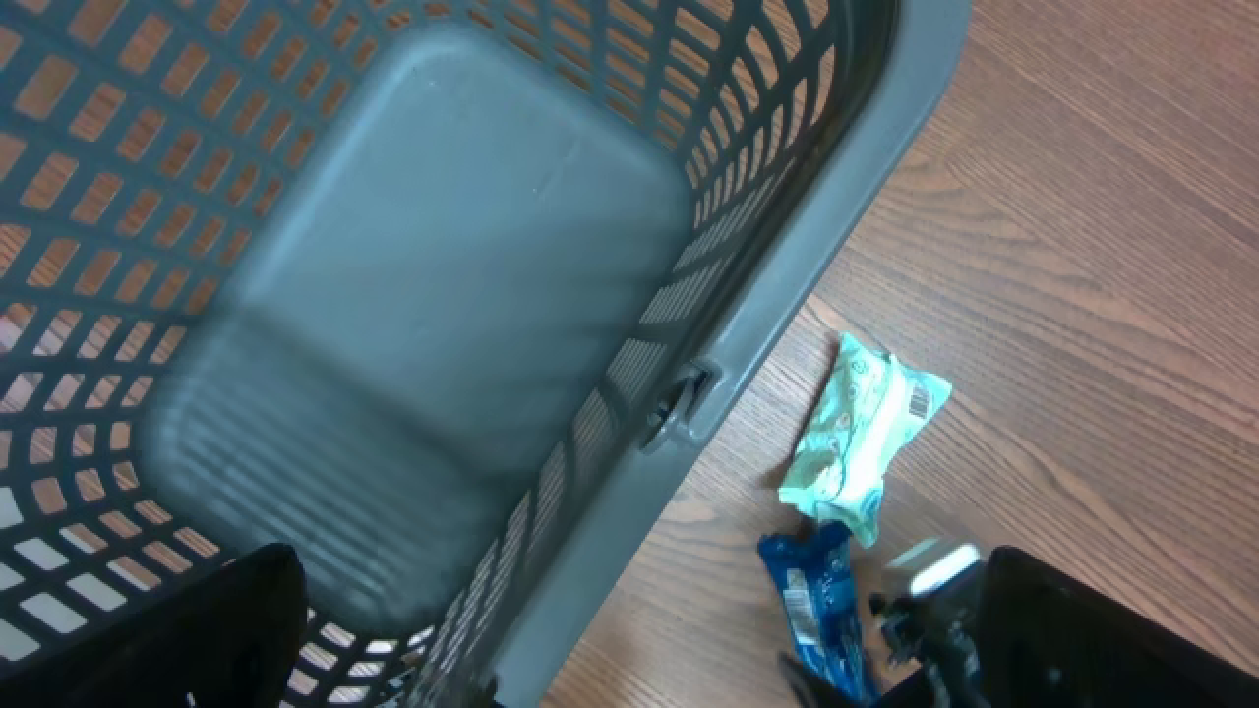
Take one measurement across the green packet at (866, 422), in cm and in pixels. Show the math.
Physical size ≈ 11.5 cm
Edge pixels: (819, 518), (898, 360)
Apparent size = √((898 − 819)² + (518 − 360)²) = 177 px
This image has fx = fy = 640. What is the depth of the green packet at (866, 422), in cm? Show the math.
Depth = focal length × physical size / apparent size = 640 × 11.5 / 177 = 41.6 cm
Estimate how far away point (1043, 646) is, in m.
0.071
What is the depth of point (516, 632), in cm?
16.4
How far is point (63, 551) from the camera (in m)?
0.326
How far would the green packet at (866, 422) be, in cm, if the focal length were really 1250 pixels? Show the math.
Depth = focal length × physical size / apparent size = 1250 × 11.5 / 177 = 81.2 cm
